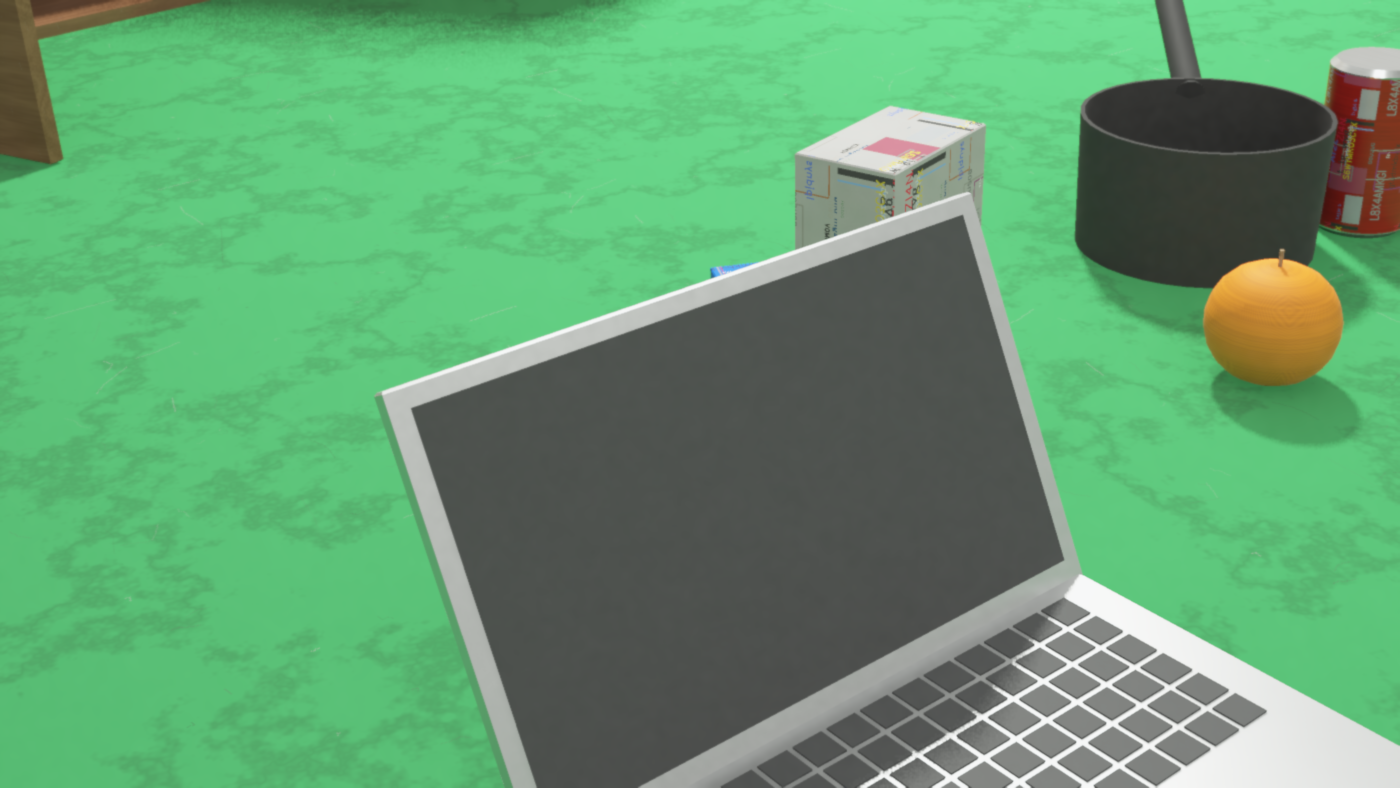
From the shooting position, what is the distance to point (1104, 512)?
87.6cm

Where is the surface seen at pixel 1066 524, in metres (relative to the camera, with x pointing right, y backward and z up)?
(0.175, -0.803, -0.062)

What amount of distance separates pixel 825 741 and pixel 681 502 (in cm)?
11.7

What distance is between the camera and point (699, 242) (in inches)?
48.26

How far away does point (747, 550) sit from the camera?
0.70 metres

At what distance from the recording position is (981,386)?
780 mm

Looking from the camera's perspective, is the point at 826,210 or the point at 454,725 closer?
the point at 454,725

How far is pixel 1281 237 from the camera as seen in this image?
1.12 metres

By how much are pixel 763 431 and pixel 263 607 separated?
0.916 feet

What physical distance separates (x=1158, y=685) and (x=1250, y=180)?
476 mm

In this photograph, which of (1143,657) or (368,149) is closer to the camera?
(1143,657)

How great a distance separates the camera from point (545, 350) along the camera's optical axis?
65.8 centimetres

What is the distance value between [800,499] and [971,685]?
0.11 metres

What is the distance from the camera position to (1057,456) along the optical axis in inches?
36.62

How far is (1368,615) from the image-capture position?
2.584 feet

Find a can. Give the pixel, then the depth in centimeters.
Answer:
[1364, 144], 116.1 centimeters

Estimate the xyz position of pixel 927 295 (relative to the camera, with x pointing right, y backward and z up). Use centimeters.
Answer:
(10.4, -76.7, 4.5)

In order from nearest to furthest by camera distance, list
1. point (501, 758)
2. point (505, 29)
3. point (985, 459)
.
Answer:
point (501, 758)
point (985, 459)
point (505, 29)
